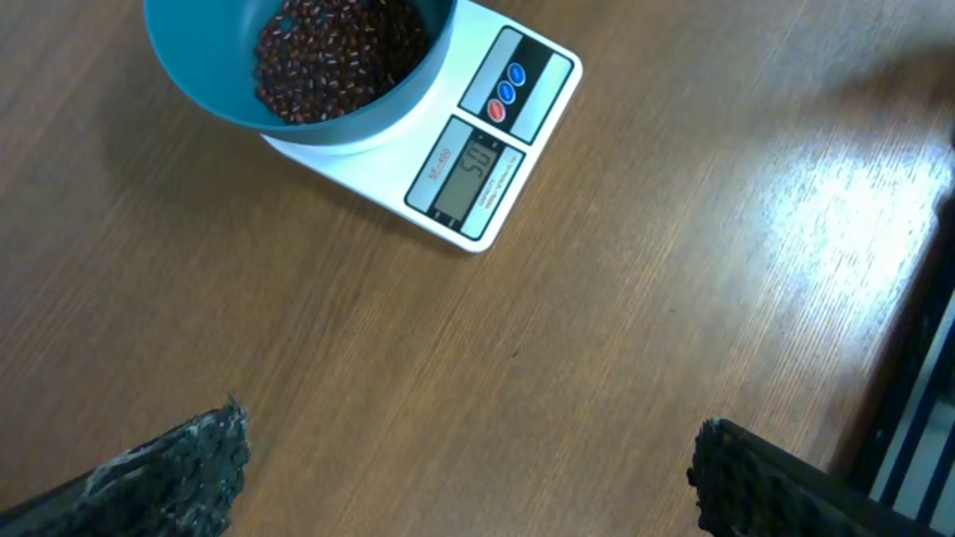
(1) Is the bowl at 209,90 on the left or right of the gripper as seen in the photo?
Solution: left
(2) What move in the gripper's own frame would carry the fingertips to the scale at 493,149? Round it.
Solution: right by 1 centimeter, up by 0 centimeters, forward by 25 centimeters
(3) Gripper-frame vertical error to the bowl at 209,90? Round it.
Solution: up by 4 centimeters
(4) how far in front of the tool tip is the bowl at 209,90, along the approach
Round it.
Solution: 21 centimeters
